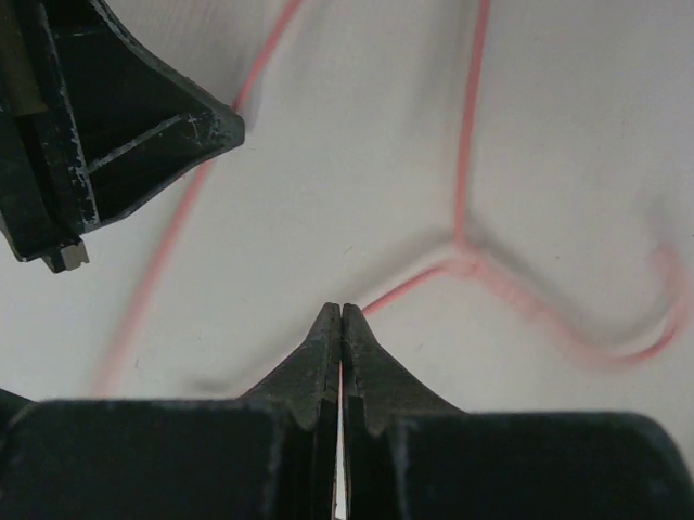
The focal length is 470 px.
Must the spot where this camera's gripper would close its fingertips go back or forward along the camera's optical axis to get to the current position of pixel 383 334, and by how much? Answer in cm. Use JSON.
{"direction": "forward", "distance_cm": 7.7}

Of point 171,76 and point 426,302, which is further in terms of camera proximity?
point 426,302

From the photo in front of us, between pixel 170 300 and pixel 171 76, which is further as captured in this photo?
pixel 170 300

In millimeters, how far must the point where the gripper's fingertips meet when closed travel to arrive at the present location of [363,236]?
76

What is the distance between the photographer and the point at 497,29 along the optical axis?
205 mm

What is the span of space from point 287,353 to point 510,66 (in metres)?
0.17

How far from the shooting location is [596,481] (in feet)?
0.10

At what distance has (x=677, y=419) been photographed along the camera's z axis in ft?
0.75

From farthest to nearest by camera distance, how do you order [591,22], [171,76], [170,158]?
1. [591,22]
2. [170,158]
3. [171,76]

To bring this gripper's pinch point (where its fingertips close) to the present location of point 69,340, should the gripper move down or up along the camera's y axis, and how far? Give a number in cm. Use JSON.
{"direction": "down", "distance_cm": 2.3}

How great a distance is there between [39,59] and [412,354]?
0.18m

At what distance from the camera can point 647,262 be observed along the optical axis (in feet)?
0.71

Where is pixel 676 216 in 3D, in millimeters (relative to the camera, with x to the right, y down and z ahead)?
(152, -20, 214)

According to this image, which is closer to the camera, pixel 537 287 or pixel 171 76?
pixel 171 76

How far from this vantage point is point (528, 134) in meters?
0.21

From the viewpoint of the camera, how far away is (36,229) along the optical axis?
0.12 metres

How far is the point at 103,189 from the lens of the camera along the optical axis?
0.523 ft

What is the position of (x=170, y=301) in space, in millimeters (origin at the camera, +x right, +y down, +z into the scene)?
(-86, 20, 227)

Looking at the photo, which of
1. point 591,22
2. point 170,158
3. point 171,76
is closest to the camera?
point 171,76

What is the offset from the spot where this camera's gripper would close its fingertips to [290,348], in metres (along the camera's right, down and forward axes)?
(-0.026, 0.026, 0.080)

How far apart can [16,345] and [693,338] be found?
33.2cm

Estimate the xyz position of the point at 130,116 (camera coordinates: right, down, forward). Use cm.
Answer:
(-7.2, -4.8, 15.5)

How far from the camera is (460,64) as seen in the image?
0.21 meters

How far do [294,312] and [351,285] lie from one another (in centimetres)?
3.1

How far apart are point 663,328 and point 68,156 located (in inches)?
10.01

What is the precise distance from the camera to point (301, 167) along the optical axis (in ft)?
0.71

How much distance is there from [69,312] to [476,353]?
0.20 metres
